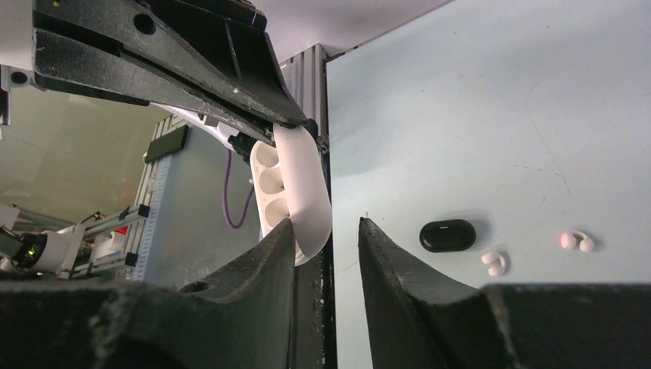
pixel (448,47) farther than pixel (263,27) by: 0.349 m
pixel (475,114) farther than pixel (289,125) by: 0.320 m
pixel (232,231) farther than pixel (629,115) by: 0.264 m
